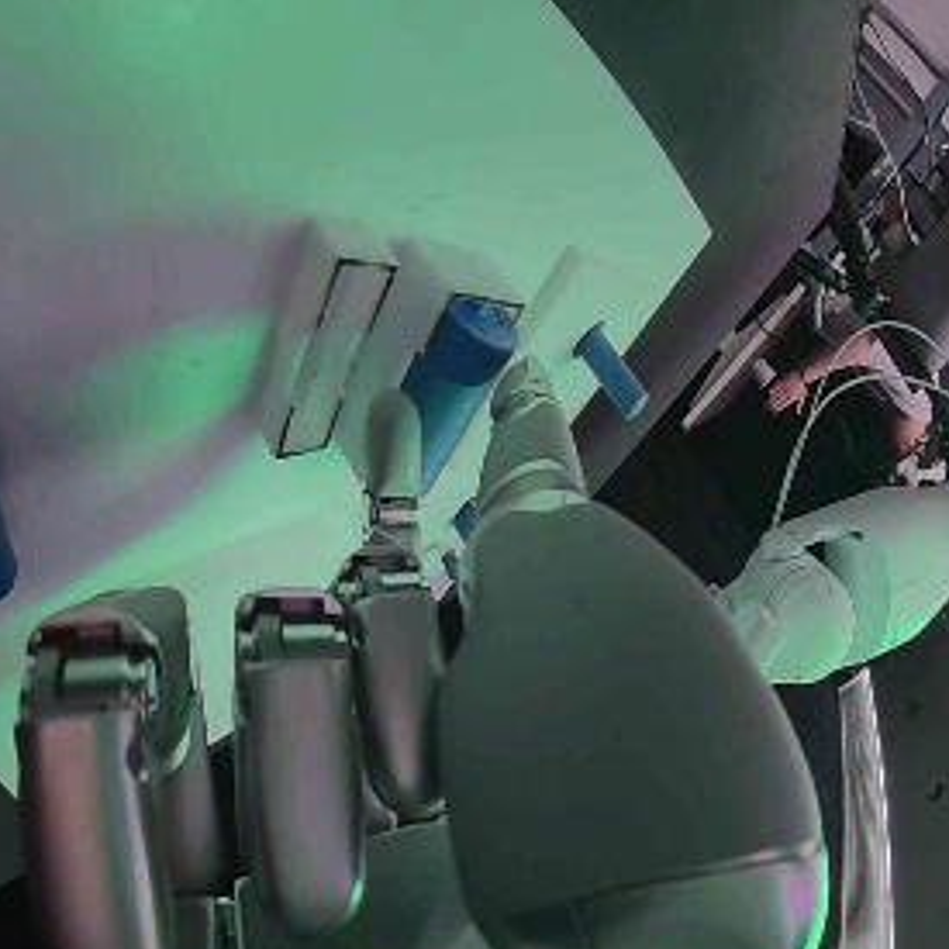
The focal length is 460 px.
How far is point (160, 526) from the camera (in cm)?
12.5
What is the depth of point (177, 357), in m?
0.092
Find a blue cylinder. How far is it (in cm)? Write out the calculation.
Location: (457, 381)
Opposite edges: (411, 363), (480, 402)
Span in the image = √((480 - 411)² + (402 - 363)²) = 79 px
True span ≈ 2.2 cm
Depth = focal length · true span / span in the image = 460 · 2.2 / 79 = 12.8 cm
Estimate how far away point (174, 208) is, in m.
0.068
